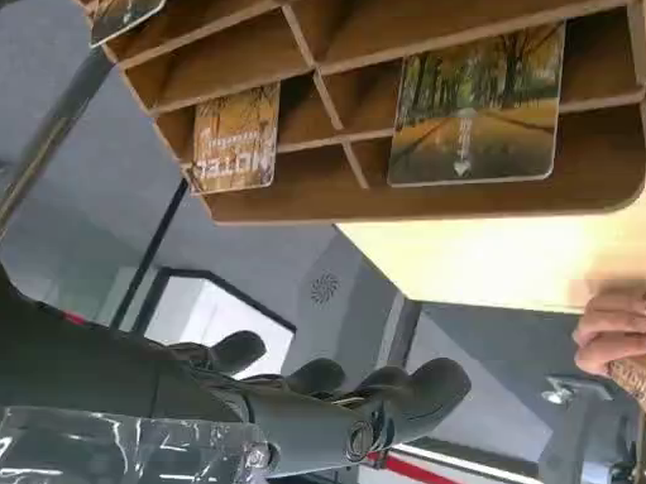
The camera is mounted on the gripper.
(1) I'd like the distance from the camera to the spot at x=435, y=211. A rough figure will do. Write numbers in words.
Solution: Nineteen centimetres.
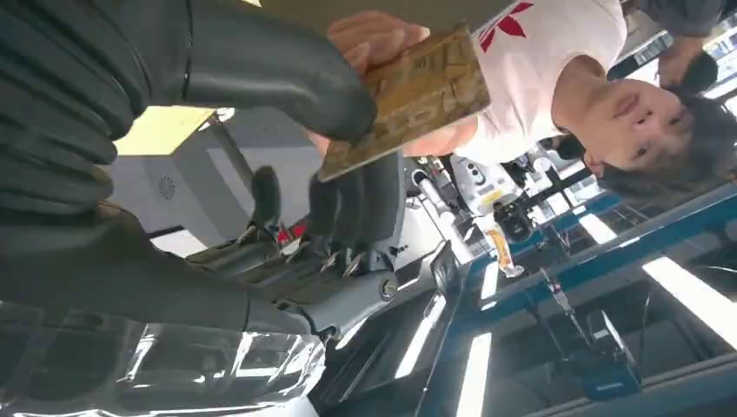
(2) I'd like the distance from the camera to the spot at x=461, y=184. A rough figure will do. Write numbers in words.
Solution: One hundred ninety-seven centimetres.
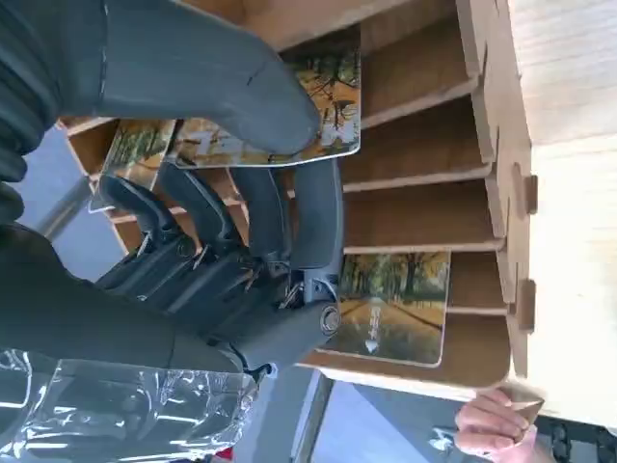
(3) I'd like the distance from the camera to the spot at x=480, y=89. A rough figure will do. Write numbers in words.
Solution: Twelve centimetres.
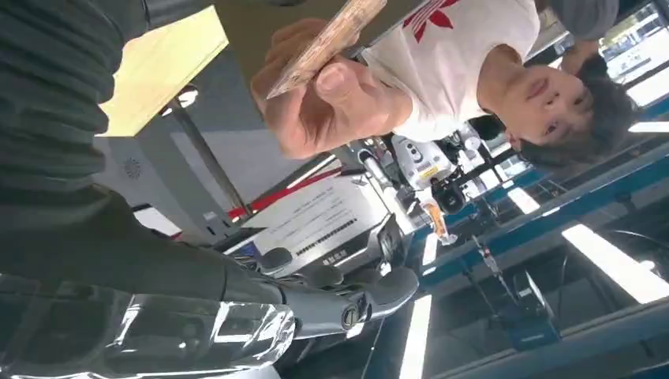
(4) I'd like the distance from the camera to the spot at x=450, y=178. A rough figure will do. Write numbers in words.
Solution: Two hundred five centimetres.
